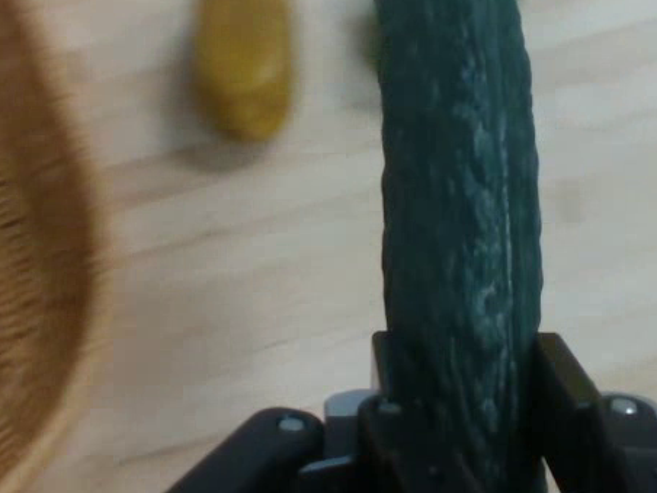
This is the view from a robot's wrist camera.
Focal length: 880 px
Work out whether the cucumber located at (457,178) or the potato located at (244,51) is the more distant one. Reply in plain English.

The potato is further away.

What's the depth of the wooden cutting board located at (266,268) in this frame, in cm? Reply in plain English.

The camera is 42.7 cm from the wooden cutting board located at (266,268).

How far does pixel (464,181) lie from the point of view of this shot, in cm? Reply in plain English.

Estimated at 15.9 cm.

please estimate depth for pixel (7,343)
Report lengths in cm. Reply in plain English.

Approximately 40.7 cm.

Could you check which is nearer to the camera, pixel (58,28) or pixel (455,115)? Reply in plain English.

Pixel (455,115) is closer to the camera.

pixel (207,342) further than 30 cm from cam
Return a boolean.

true

